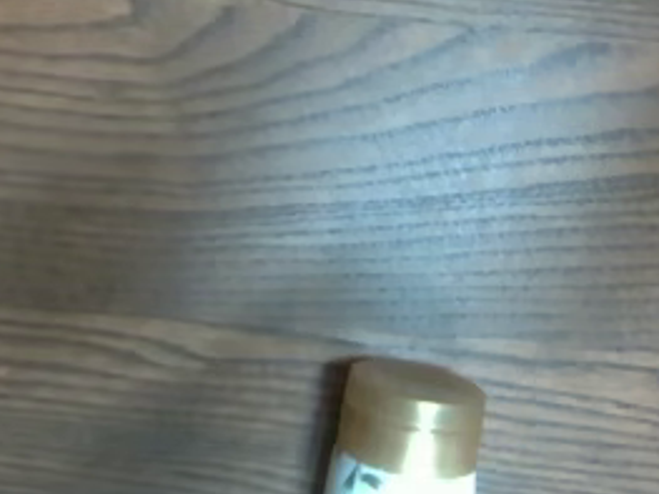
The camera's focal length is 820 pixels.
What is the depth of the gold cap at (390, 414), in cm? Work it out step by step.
Real span ≈ 4.6 cm
Endpoints: (341, 407), (480, 429)
Span in the image = √((480 − 341)² + (429 − 407)²) = 141 px
Depth = focal length × real span / span in the image = 820 × 4.6 / 141 = 26.8 cm
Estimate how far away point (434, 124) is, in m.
0.31
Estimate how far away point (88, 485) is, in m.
0.30
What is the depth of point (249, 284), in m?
0.31
